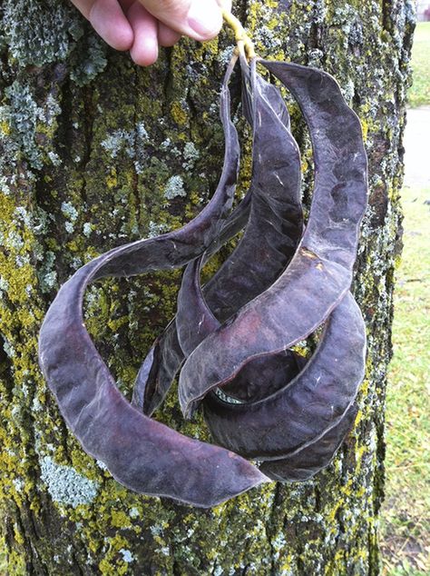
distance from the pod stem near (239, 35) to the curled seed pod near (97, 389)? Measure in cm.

Somewhere around 22.5 centimeters.

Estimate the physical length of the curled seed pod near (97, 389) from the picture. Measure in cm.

Roughly 21.9 centimeters at its longest.

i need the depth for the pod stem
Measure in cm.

54.0 centimeters, roughly.

